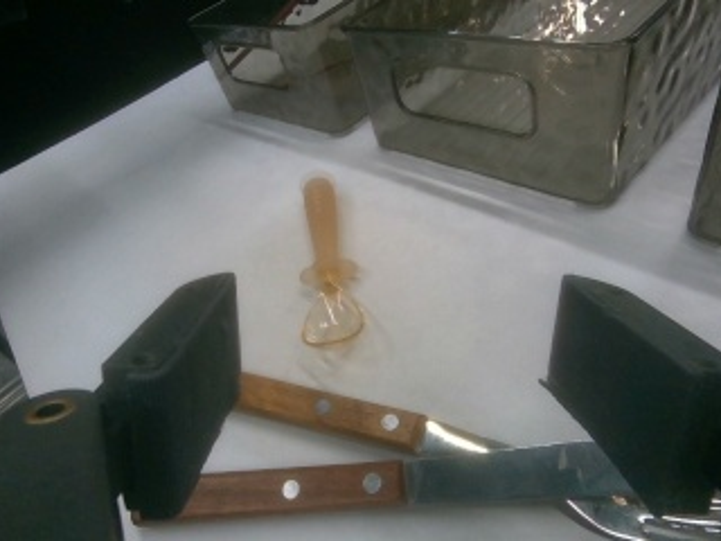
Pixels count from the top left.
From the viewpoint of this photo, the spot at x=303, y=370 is 20.6 centimetres away.
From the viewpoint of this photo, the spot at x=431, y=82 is 24.4 centimetres away.
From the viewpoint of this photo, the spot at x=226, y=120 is 41.3 centimetres away.
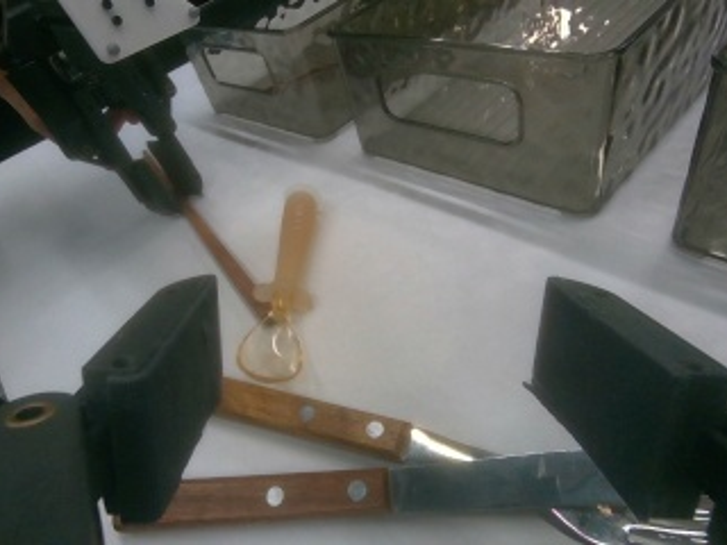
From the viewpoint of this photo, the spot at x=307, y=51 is 29.7 centimetres away.
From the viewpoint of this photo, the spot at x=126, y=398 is 6.2 centimetres away.
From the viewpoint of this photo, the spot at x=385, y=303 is 22.4 centimetres away.
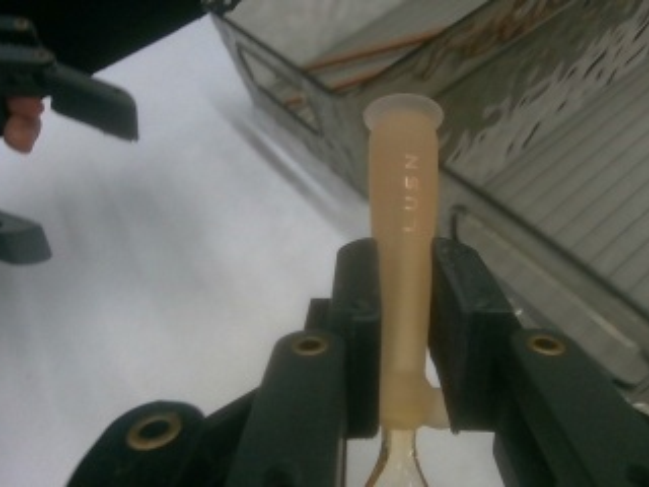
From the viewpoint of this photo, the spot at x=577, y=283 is 12.2 centimetres away.
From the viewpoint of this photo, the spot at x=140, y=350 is 23.6 centimetres away.
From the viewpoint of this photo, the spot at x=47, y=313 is 26.7 centimetres away.
